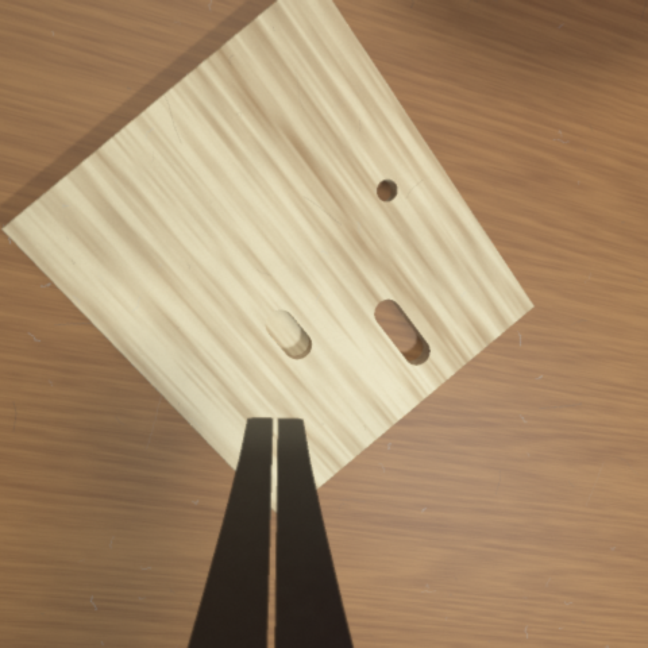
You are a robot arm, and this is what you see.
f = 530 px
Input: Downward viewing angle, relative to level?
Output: approx. 72°
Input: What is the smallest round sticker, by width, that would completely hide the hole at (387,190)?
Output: approx. 1 cm
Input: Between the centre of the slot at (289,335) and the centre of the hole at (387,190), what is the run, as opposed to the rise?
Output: approx. 8 cm
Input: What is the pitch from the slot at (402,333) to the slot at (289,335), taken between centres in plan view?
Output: approx. 5 cm
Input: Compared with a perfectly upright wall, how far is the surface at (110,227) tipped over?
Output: approx. 90°
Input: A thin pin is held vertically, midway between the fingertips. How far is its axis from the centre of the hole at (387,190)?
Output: approx. 9 cm
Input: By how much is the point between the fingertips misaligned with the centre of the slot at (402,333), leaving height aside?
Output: approx. 8 cm
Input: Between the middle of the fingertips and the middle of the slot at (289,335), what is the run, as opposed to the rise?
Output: approx. 3 cm
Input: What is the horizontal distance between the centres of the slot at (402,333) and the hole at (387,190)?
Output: approx. 6 cm
